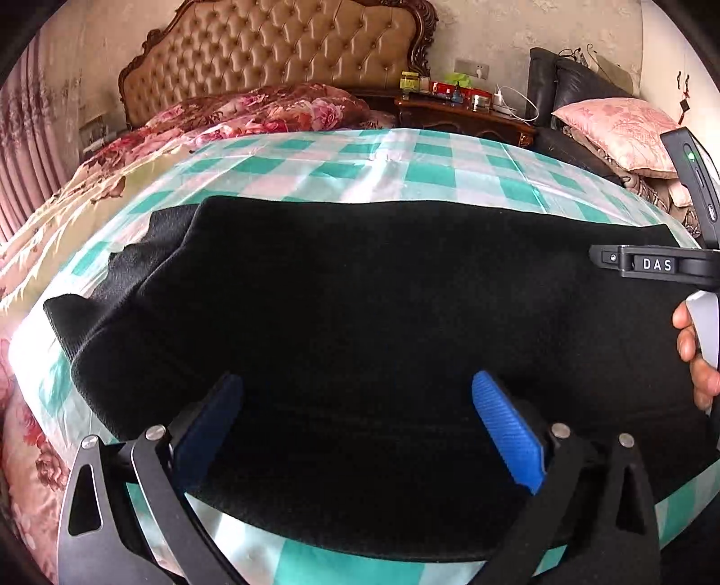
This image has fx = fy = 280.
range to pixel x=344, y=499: 8.3 centimeters
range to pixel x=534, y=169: 34.6 centimeters
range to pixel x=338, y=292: 14.5 centimeters
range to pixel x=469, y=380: 11.5 centimeters
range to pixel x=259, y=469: 9.0 centimeters
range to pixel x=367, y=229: 17.0 centimeters
